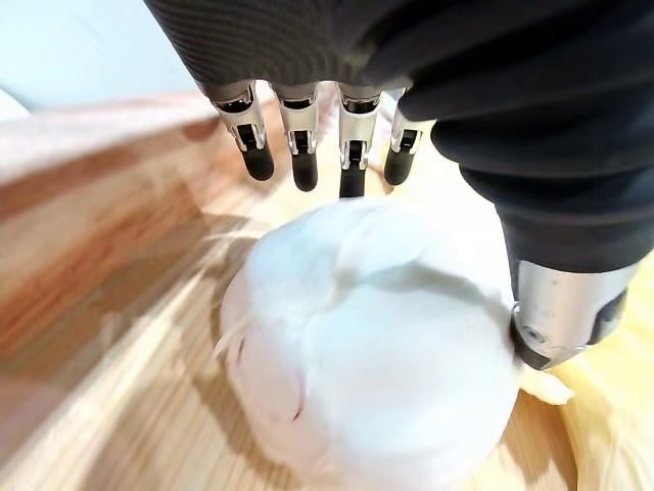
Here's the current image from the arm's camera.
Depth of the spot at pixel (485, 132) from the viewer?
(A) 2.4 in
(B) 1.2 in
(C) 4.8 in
A
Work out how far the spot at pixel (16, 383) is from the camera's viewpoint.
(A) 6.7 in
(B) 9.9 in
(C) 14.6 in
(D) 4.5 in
D
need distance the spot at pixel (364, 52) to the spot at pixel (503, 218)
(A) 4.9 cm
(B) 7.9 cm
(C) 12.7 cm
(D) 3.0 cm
A
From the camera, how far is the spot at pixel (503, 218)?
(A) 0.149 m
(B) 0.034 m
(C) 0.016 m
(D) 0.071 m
D
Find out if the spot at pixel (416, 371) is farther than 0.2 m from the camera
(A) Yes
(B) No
B
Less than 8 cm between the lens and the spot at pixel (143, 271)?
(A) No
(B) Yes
A
